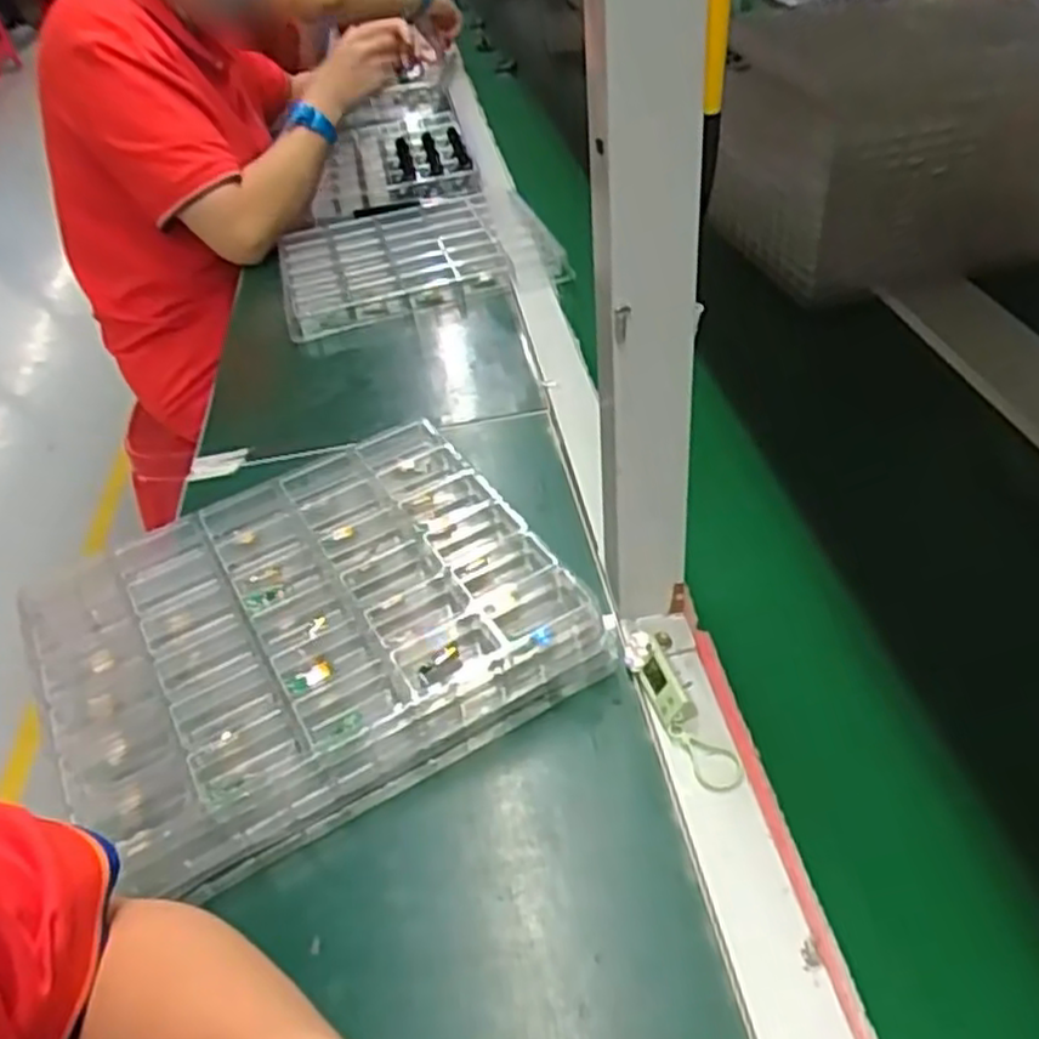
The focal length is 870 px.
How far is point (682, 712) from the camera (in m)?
0.469
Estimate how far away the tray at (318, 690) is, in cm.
53.9
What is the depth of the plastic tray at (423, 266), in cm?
99.7
